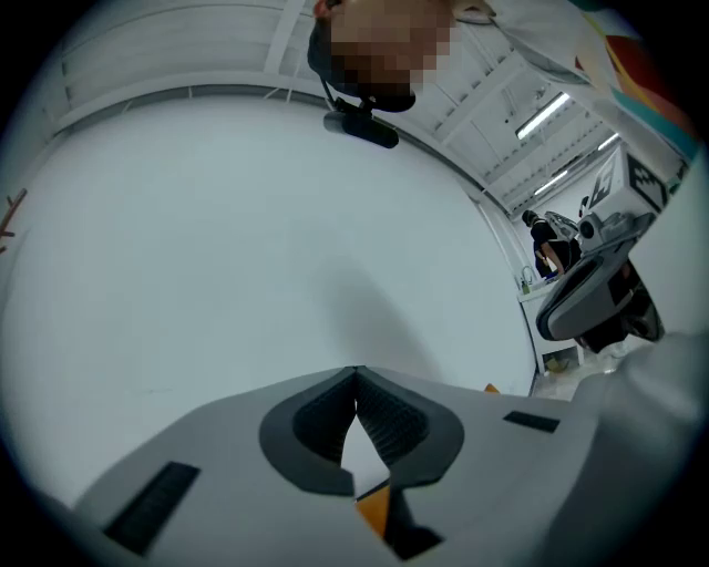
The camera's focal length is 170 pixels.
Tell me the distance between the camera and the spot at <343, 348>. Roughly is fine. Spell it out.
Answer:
thirty-nine centimetres
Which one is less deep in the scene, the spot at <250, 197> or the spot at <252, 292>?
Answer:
the spot at <252, 292>
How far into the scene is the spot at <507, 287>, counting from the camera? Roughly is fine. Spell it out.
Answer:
one hundred nineteen centimetres
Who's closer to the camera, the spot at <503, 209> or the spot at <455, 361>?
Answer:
the spot at <455, 361>
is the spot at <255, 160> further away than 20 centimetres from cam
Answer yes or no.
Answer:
yes
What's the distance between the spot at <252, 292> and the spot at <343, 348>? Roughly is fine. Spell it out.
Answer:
twenty-five centimetres
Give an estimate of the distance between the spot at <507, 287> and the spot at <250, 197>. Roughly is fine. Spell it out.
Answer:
one hundred eighty-eight centimetres
